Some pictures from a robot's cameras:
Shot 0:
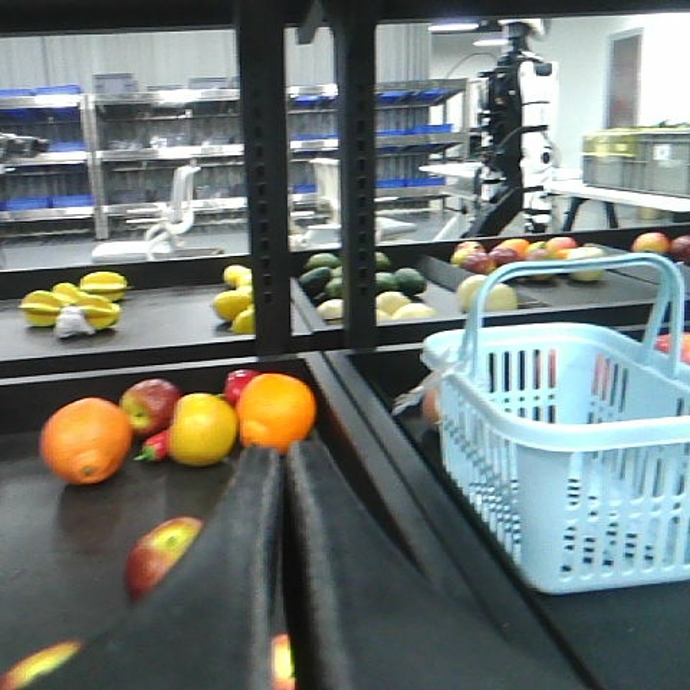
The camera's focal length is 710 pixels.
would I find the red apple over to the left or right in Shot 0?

Left

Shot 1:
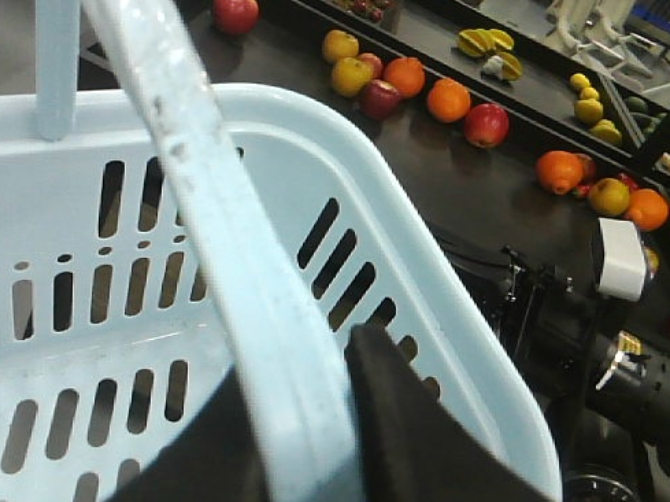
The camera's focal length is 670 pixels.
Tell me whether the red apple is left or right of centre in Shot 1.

Right

